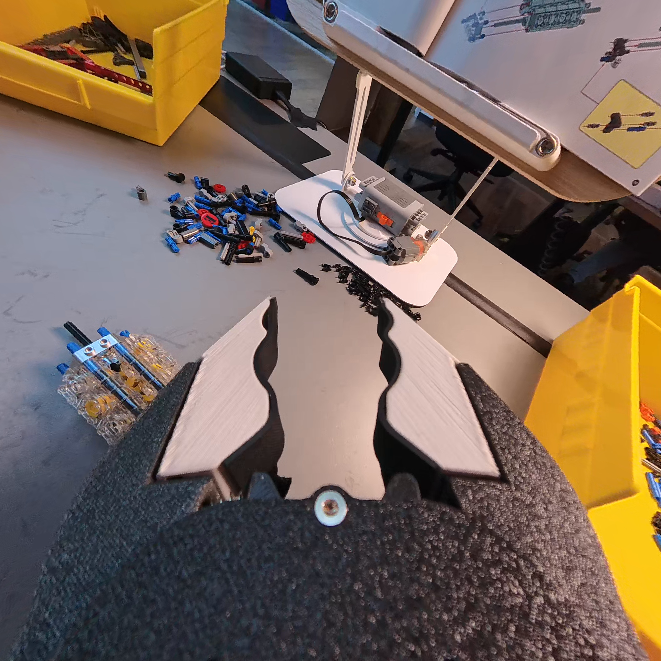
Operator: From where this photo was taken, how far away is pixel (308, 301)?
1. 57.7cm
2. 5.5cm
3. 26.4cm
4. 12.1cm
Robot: 3
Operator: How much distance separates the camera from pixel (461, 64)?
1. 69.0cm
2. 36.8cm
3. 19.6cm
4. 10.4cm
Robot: 3
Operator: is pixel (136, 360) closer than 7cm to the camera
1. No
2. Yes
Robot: 1
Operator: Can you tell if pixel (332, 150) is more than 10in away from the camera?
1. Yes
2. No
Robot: 1
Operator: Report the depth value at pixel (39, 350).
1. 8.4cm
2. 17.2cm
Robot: 2
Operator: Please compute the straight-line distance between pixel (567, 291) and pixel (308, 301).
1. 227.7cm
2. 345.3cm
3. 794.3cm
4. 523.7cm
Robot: 1
